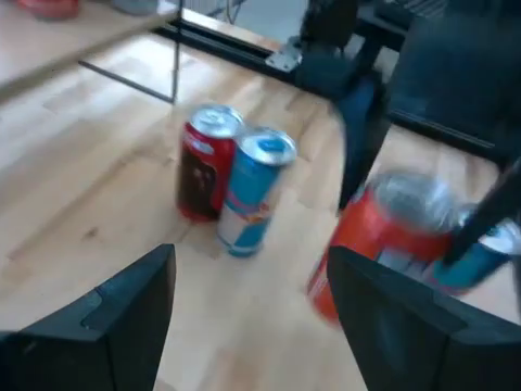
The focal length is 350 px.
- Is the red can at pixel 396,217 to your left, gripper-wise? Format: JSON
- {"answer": false}
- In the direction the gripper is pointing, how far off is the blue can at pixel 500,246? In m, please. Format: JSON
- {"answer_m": 0.138}
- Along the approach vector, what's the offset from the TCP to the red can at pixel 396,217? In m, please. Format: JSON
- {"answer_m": 0.092}
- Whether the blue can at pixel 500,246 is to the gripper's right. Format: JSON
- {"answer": true}
